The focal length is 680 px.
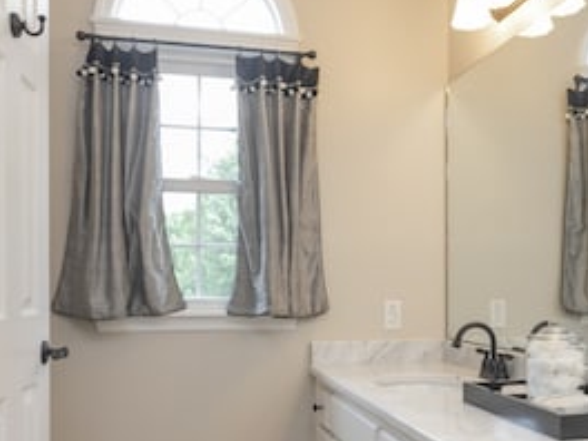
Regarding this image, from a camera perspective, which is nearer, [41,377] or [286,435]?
[41,377]

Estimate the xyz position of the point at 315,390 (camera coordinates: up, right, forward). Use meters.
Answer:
(-0.70, 0.09, 2.72)

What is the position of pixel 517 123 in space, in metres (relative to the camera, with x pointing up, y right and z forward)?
(0.34, 0.79, 2.37)

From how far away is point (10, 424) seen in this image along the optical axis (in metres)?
1.76

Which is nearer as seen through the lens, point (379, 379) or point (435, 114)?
point (379, 379)

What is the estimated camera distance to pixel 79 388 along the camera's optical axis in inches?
102

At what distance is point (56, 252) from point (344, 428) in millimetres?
1242

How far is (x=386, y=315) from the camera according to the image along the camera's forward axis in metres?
2.82

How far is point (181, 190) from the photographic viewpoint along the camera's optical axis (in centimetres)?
275

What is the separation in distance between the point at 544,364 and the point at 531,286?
59cm

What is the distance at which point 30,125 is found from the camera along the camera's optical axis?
202 centimetres

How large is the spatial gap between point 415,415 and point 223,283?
1.24 m

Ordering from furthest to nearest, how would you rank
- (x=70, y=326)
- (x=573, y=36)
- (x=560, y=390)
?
1. (x=70, y=326)
2. (x=573, y=36)
3. (x=560, y=390)

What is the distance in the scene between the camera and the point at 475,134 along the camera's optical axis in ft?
8.80

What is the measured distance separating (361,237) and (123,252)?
0.95 m

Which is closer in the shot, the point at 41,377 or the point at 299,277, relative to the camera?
the point at 41,377

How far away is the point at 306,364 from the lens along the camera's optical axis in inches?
108

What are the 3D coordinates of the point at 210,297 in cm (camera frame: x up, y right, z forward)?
(-32, -33, 275)

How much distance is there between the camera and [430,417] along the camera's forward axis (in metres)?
1.66

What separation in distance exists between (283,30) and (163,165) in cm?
73

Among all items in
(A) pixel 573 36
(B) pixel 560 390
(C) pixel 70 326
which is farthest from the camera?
(C) pixel 70 326

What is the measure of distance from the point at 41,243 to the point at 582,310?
5.32 feet

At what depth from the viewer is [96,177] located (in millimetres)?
2577
